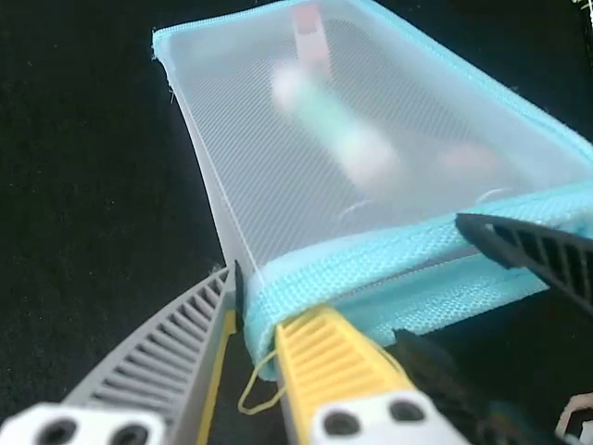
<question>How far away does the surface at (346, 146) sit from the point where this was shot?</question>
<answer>226 millimetres</answer>
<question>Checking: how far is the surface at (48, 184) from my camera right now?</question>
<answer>267 millimetres</answer>
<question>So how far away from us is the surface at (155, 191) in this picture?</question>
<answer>267 millimetres</answer>
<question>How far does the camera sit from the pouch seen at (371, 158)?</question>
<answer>221 millimetres</answer>
